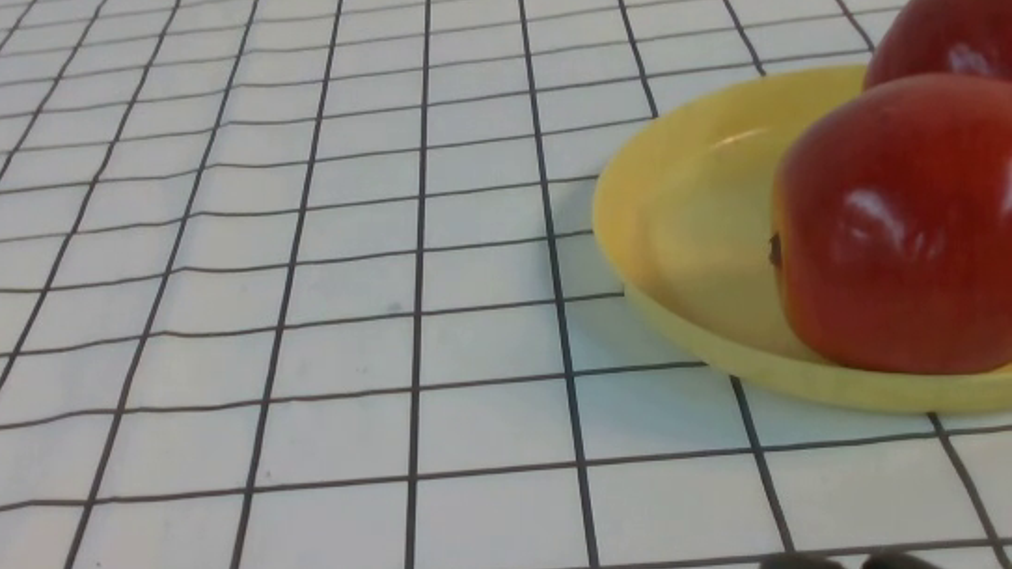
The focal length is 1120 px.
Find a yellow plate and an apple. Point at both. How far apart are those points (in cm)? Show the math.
Yellow plate: at (686, 239), depth ≈ 38.7 cm
Apple: at (901, 219), depth ≈ 27.0 cm
Offset in the image plane ≈ 2.5 cm
Depth offset = 38.7 − 27.0 = 11.7 cm
Distance = √(offset in the image plane² + depth offset²) = √(2.5² + 11.7²) = 12.0 cm
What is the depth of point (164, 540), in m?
0.318
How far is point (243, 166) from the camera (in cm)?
48.6
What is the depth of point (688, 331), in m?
0.324
